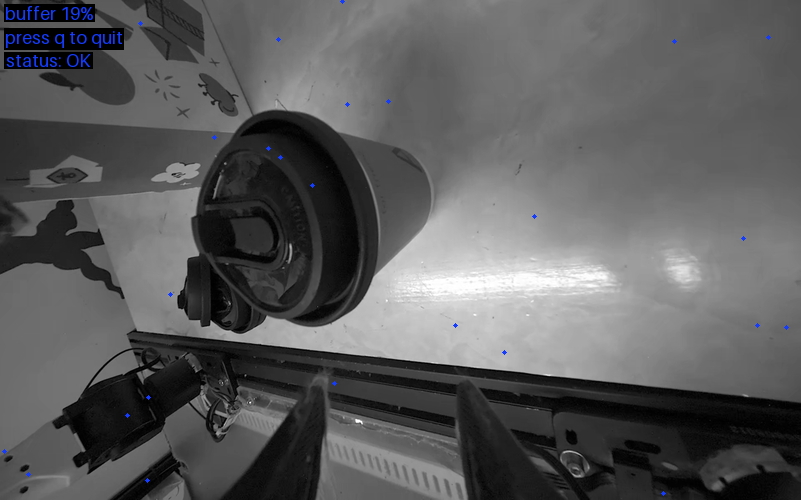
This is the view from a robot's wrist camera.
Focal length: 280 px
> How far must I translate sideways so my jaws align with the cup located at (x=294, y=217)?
33 mm left
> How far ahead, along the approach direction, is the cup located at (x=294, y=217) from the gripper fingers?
34 mm
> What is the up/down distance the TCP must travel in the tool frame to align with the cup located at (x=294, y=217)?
47 mm up
